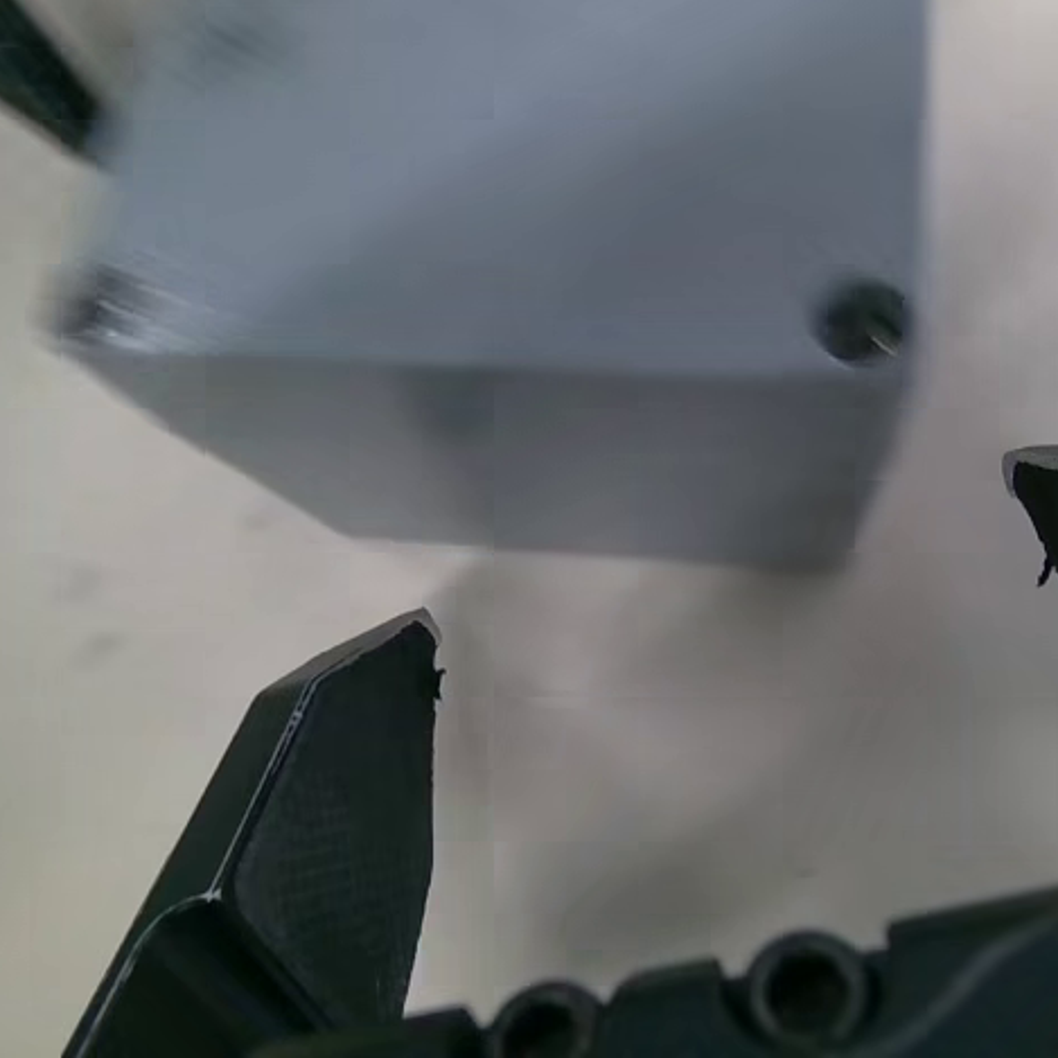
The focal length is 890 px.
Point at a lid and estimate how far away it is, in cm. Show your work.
Location: (526, 168)
Opposite edges: (84, 251), (918, 275)
Size in the image = √((918 − 84)² + (275 − 251)²) = 834 px
Actual size ≈ 7.5 cm
Distance from the camera = focal length × actual size / size in the image = 890 × 7.5 / 834 = 8.0 cm
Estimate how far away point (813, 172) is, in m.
0.075
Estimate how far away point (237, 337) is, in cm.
7.6
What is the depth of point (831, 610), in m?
0.110
